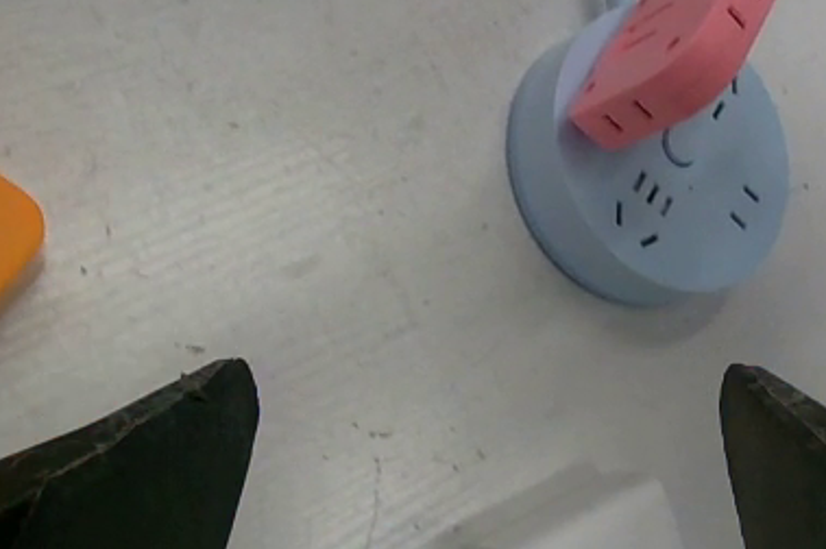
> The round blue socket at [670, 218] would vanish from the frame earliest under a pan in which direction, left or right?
Left.
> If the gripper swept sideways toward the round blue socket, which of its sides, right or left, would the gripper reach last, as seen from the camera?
Right.
